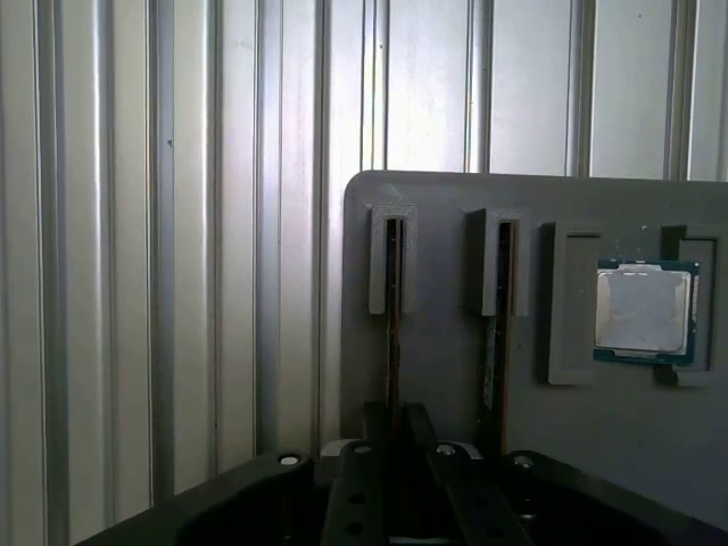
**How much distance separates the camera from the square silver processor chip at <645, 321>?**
It's roughly 158 millimeters from the lens.

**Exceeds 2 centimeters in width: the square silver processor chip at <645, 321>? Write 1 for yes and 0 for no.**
1

